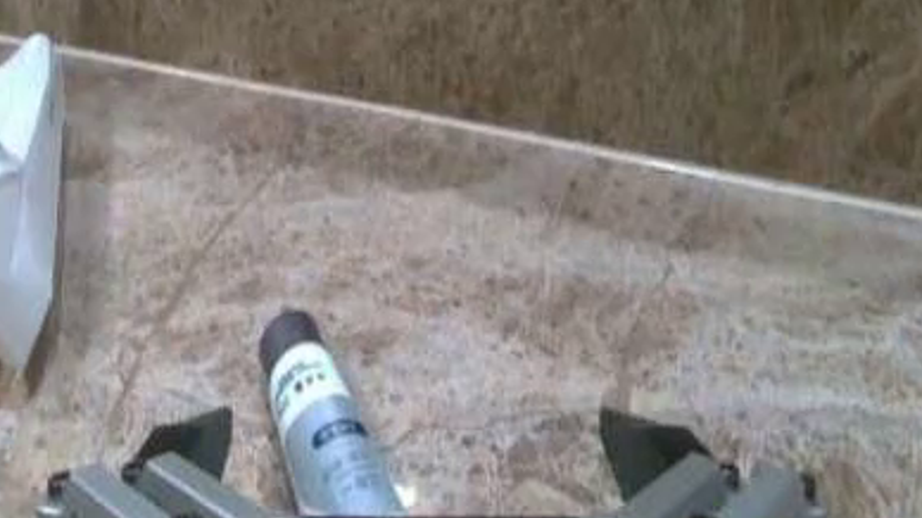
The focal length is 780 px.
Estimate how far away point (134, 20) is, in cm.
41.4
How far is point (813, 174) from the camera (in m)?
0.32
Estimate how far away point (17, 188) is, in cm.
26.3
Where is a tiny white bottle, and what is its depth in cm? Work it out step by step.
Location: (319, 426)
Endpoints: (278, 439), (357, 406)
Size in the image = sqrt((357 - 278)^2 + (439 - 406)^2) = 86 px
Physical size: about 2.4 cm
Depth = focal length * physical size / size in the image = 780 * 2.4 / 86 = 21.8 cm
